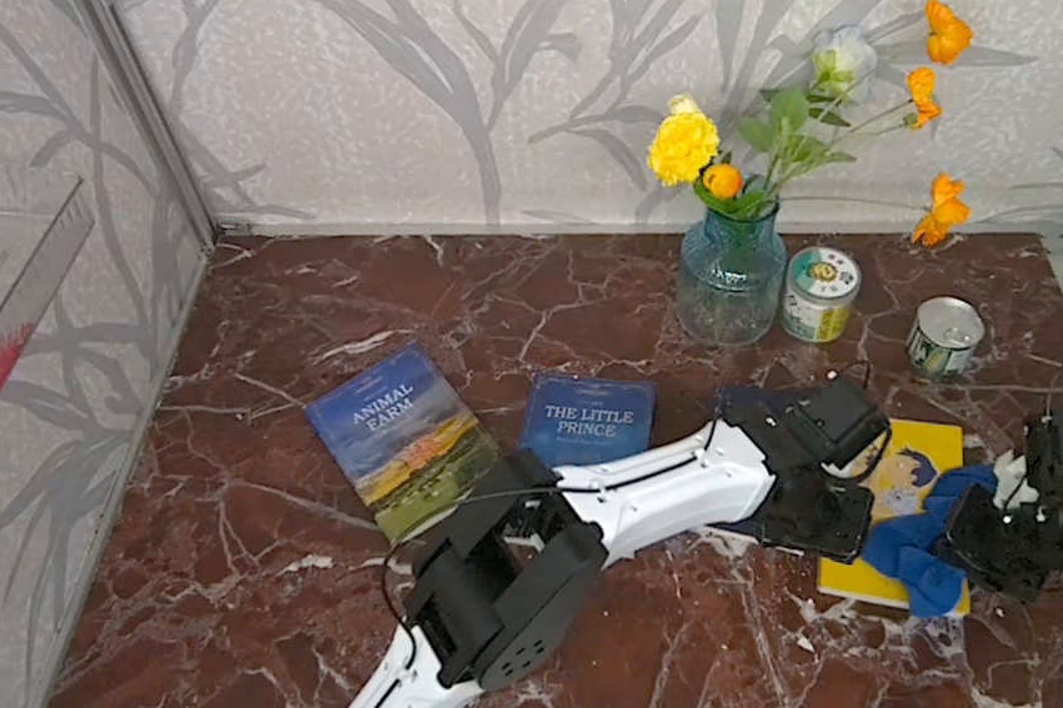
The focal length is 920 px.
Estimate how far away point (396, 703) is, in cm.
59.6
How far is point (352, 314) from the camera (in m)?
1.15
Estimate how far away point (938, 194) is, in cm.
91.4
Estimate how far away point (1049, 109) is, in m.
1.14
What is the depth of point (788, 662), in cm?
87.4
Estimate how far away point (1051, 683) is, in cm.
86.2
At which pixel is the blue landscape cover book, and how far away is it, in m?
(399, 436), 1.019 m
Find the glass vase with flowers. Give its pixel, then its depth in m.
(733, 269), 1.034 m
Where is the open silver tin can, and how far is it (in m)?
(949, 331), 1.058 m
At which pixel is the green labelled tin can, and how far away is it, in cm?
(822, 281), 106.6 cm
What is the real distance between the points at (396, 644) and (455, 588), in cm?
6.5
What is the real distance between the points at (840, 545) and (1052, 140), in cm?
66.1
